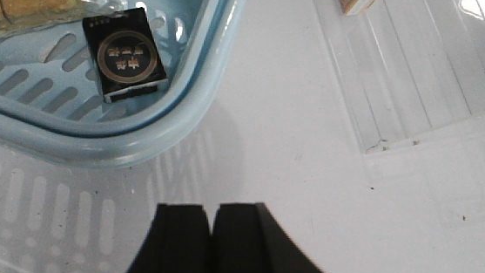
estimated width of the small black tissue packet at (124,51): 5.3 cm
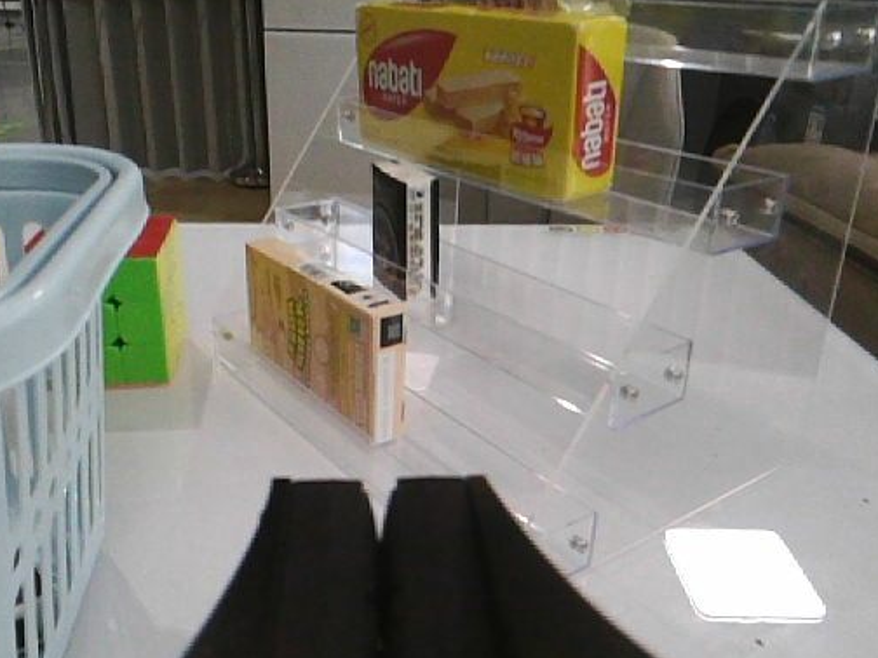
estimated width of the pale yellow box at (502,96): 9.4 cm
